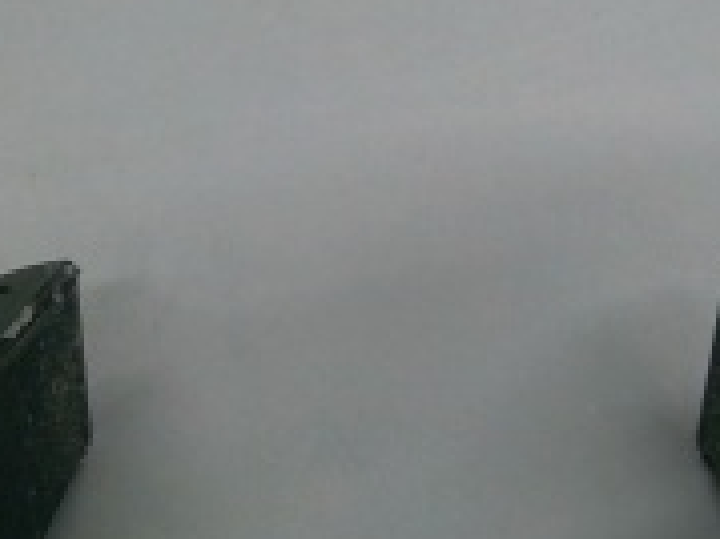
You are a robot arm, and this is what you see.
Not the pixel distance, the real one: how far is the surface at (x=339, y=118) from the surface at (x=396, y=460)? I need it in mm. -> ~52 millimetres
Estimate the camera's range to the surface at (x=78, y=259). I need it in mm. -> ~119 millimetres
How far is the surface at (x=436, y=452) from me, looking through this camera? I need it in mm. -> ~109 millimetres
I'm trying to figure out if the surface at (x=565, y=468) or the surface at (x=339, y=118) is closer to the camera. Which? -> the surface at (x=565, y=468)
